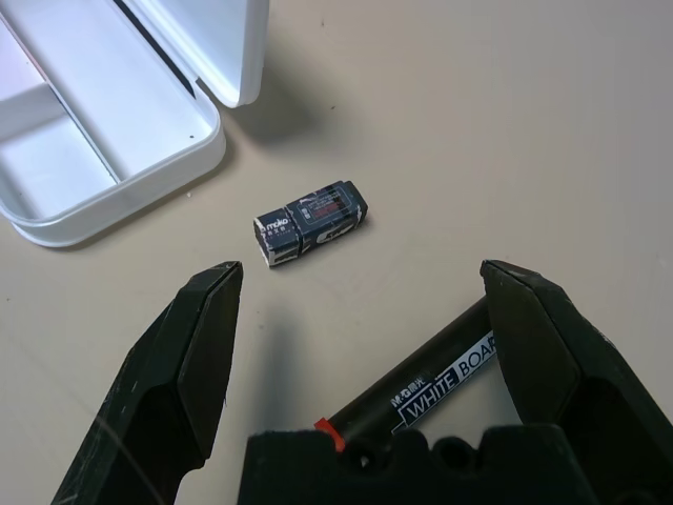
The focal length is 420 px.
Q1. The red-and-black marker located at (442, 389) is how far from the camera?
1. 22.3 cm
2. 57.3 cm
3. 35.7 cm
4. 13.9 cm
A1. 4

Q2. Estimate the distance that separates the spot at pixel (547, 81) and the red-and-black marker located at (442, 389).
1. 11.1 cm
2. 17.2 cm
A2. 2

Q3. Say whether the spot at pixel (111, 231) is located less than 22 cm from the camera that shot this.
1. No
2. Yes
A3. 2

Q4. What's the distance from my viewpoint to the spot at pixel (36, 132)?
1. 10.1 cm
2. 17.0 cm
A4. 2

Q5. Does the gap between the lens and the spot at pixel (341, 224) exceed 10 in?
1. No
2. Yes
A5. 1

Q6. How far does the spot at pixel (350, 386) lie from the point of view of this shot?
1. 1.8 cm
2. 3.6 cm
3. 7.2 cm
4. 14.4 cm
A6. 4

